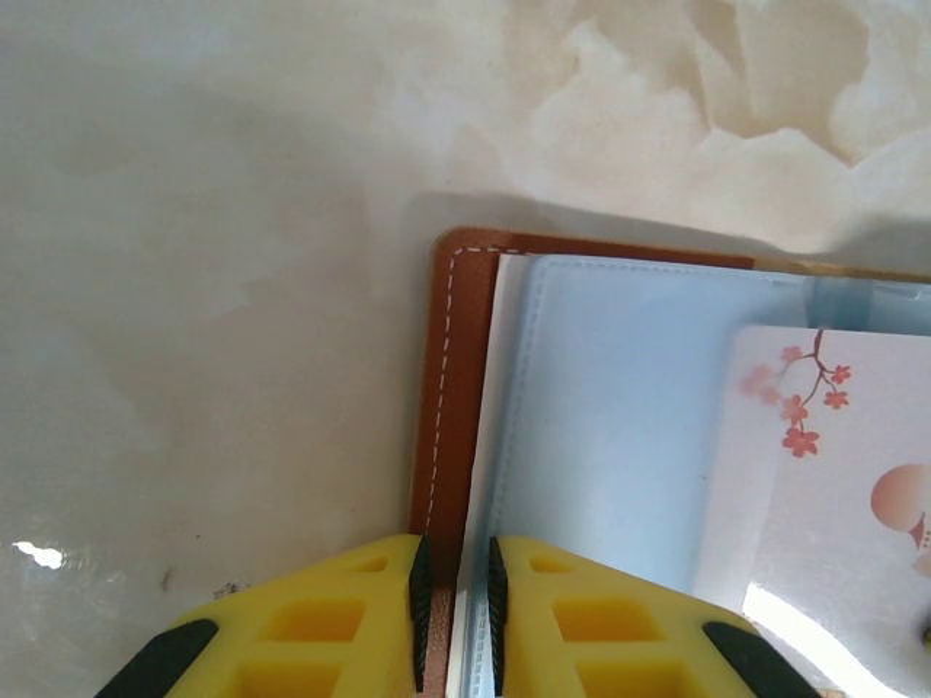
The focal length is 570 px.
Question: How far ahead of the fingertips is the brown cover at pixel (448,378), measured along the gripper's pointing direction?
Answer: 0.9cm.

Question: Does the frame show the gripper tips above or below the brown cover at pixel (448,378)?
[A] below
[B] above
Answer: A

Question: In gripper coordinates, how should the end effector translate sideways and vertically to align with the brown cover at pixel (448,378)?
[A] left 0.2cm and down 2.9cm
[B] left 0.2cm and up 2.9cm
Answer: B

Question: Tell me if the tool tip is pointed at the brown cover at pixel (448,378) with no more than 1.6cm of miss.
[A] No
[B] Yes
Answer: A

